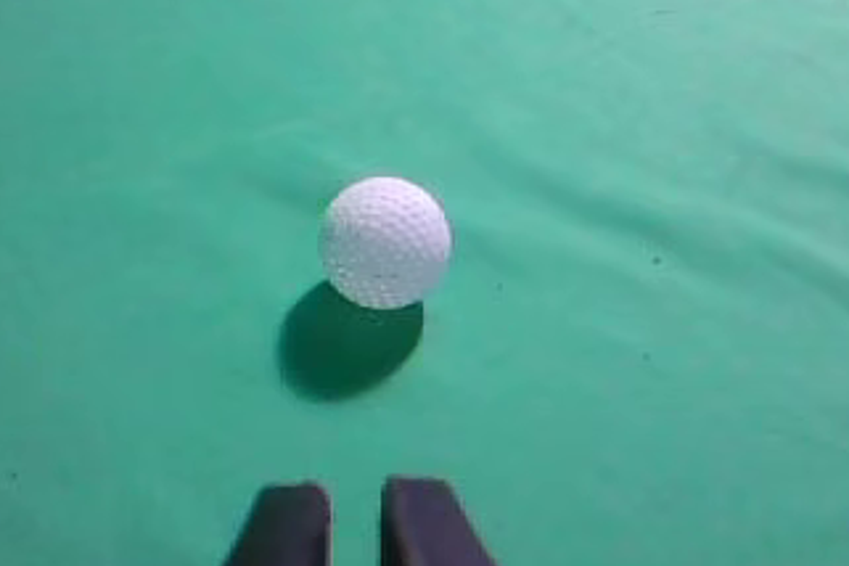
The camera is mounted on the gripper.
**Compared to 3 inches, is the white dimpled ball seen at x=382, y=231 wider?**
No.

**So how far away from us is the white dimpled ball seen at x=382, y=231 in this picture? A rough figure will do.**
14 inches.

